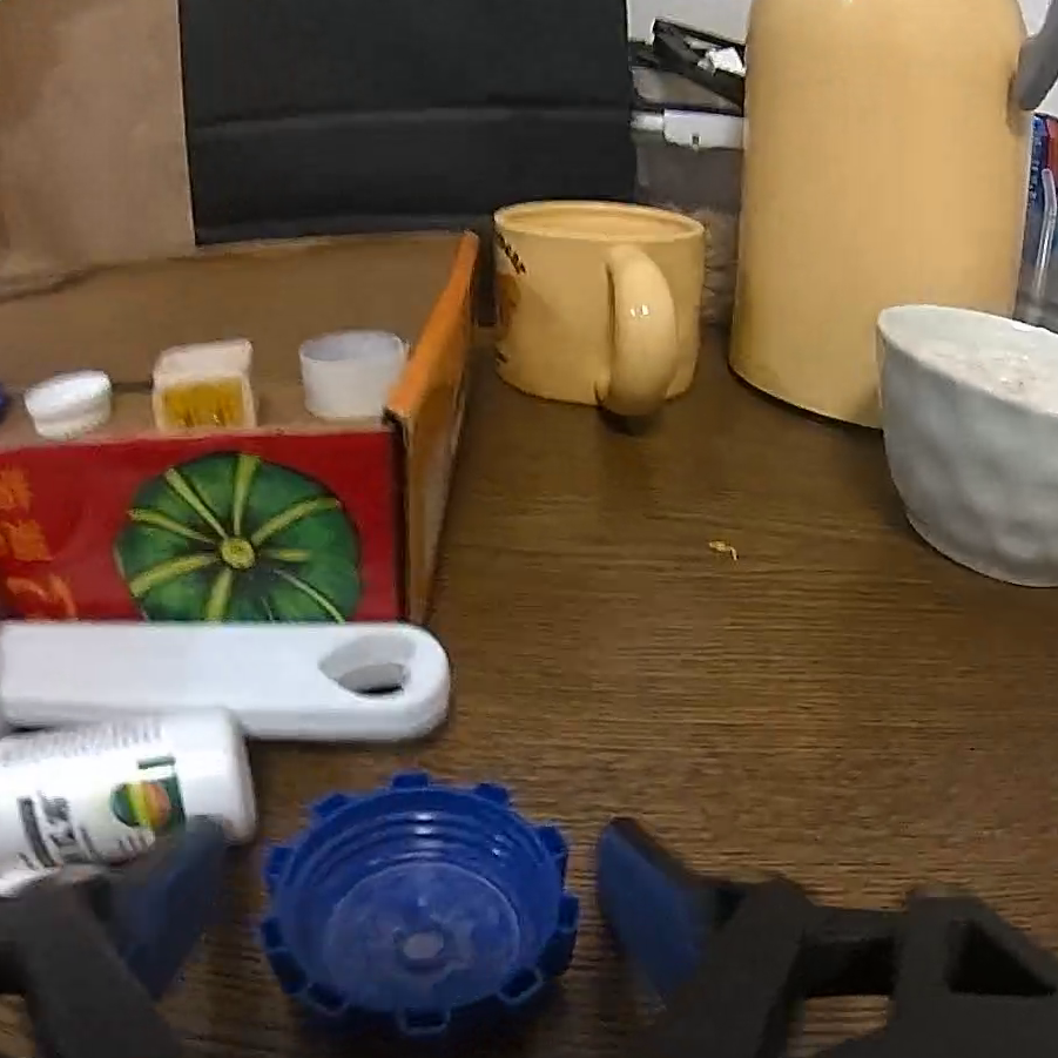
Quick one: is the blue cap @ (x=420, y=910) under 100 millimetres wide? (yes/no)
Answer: Yes.
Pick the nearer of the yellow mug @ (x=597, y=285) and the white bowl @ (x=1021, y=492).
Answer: The white bowl.
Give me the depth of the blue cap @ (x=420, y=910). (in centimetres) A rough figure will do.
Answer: Approx. 15 centimetres.
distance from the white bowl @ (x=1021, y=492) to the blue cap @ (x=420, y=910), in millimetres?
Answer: Approx. 207 millimetres.
